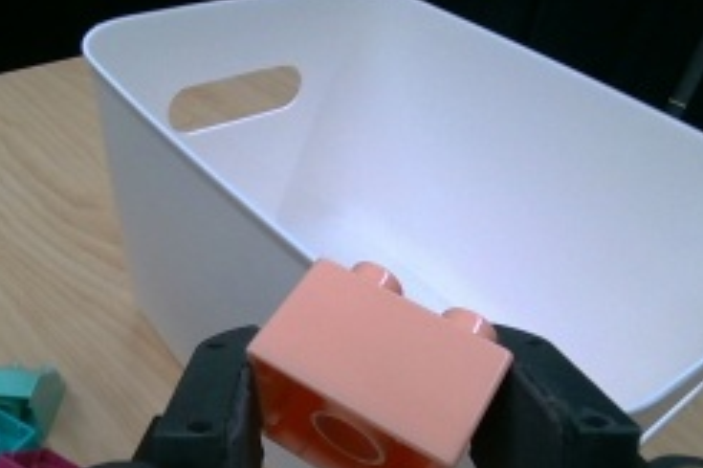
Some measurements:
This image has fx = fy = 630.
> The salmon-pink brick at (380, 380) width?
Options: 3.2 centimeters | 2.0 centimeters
3.2 centimeters
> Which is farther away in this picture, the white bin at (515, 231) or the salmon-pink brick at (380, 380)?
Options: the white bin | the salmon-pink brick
the white bin
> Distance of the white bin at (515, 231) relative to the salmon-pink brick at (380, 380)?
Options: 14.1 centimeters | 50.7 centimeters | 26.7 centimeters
26.7 centimeters
